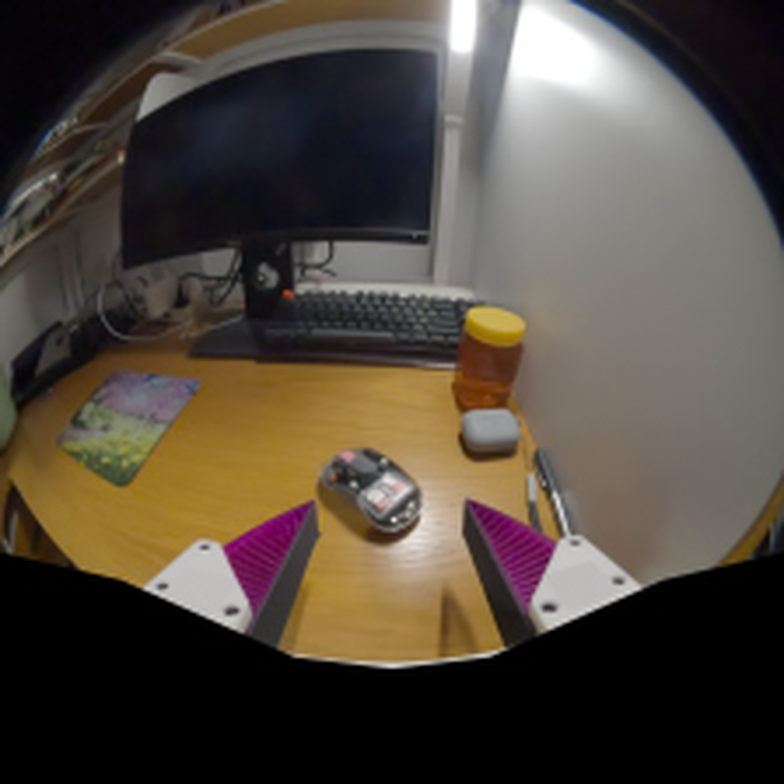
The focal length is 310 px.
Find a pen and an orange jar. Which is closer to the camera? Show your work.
Pen: at (544, 460), depth ~ 29.9 cm
Orange jar: at (491, 344), depth ~ 33.2 cm
Compare the depths: 29.9 < 33.2
Closer: pen
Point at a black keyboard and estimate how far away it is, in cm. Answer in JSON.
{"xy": [369, 327], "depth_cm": 44.5}
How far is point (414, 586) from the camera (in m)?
0.207
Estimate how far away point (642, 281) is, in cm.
15.3
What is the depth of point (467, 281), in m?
0.640
